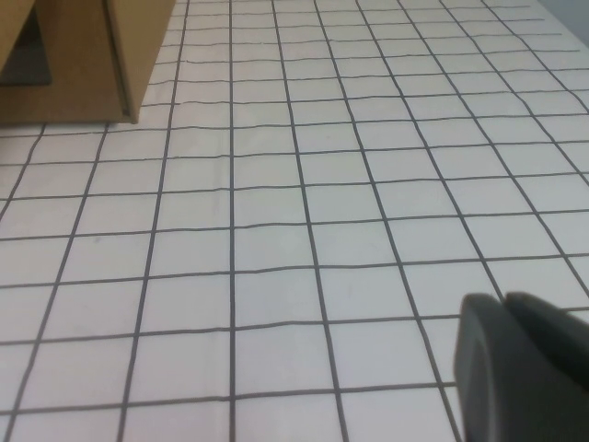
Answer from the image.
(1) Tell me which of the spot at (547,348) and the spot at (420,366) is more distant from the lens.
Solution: spot at (420,366)
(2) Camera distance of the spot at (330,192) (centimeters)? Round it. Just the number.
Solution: 37
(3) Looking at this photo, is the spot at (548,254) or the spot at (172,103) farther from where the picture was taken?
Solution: spot at (172,103)
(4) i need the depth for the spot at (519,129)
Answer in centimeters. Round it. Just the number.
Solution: 43
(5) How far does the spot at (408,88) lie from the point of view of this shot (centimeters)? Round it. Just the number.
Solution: 48
